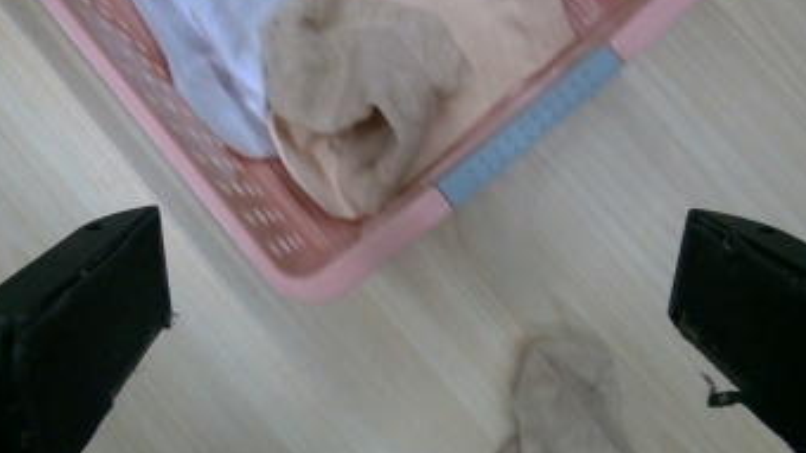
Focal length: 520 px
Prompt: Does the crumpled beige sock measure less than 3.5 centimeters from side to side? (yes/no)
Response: No.

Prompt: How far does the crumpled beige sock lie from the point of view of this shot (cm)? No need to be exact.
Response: 22 centimeters, roughly.

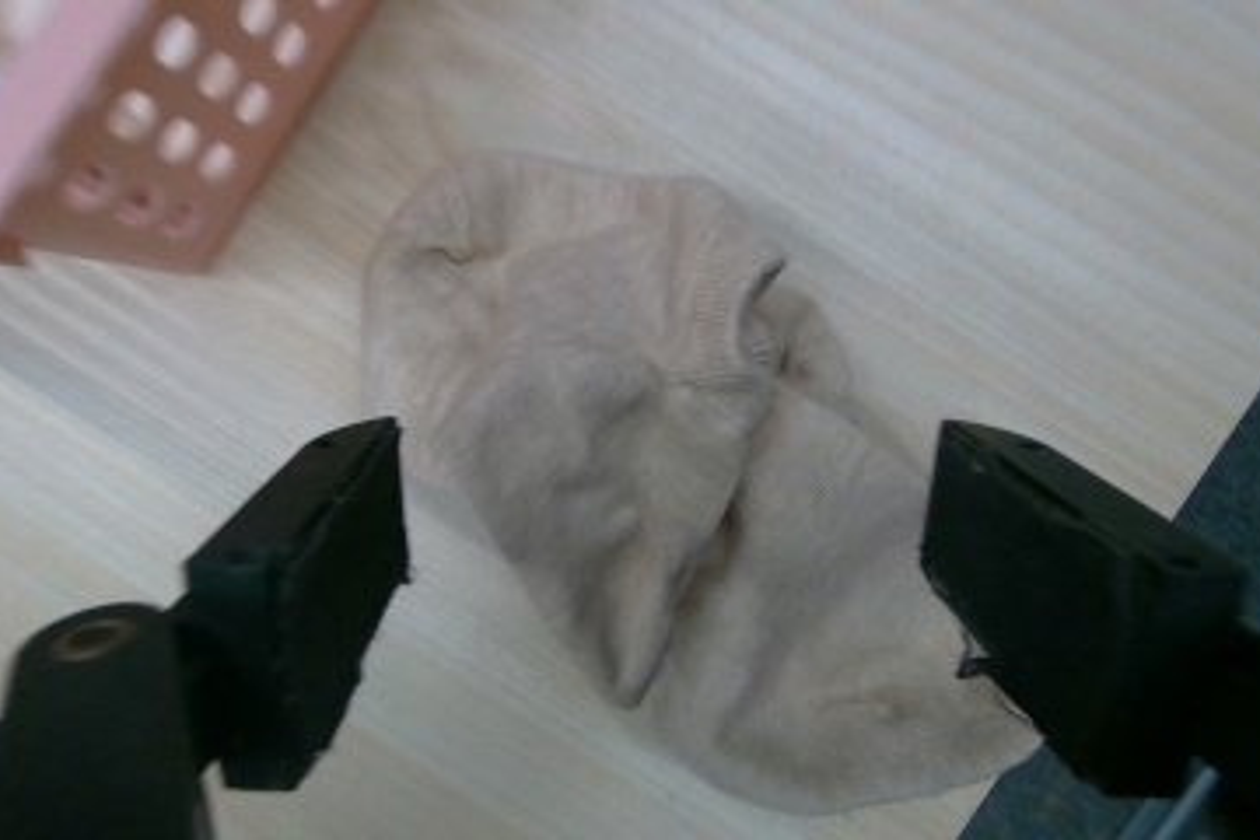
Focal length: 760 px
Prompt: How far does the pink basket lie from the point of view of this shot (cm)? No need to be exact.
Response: 13 centimeters, roughly.

